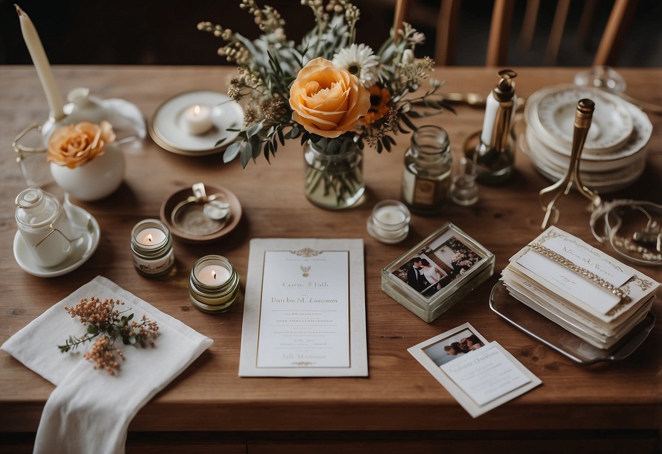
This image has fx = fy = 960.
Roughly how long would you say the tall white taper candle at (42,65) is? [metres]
My estimate is 0.16 m.

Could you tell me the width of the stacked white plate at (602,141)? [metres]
It's about 0.17 m across.

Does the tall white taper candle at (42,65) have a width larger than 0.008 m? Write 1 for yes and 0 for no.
1

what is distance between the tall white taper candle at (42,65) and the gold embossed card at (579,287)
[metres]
approx 0.75 m

